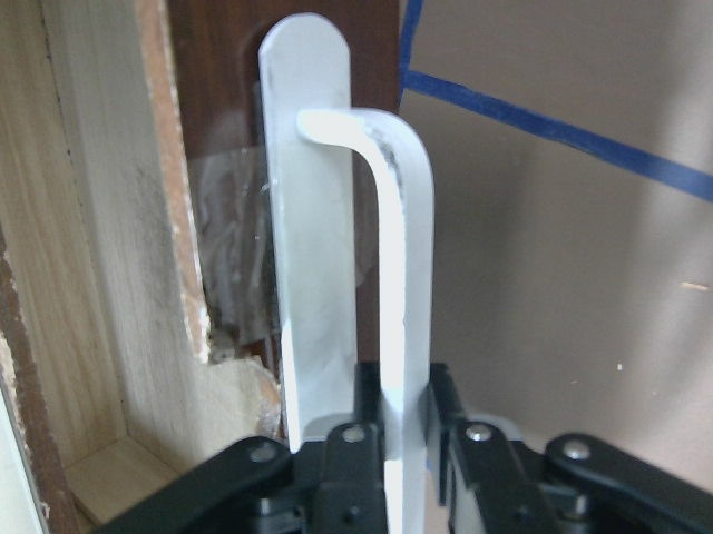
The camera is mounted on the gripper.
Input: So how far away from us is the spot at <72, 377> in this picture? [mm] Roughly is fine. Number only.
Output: 386
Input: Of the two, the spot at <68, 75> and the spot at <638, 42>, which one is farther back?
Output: spot at <68, 75>
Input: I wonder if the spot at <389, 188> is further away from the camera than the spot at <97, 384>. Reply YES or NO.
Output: NO
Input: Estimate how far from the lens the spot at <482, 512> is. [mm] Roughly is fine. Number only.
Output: 79
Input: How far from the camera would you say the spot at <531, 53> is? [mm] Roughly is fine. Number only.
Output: 238
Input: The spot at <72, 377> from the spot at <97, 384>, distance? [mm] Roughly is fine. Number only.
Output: 22
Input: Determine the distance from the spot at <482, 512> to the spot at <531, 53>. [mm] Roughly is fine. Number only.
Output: 217
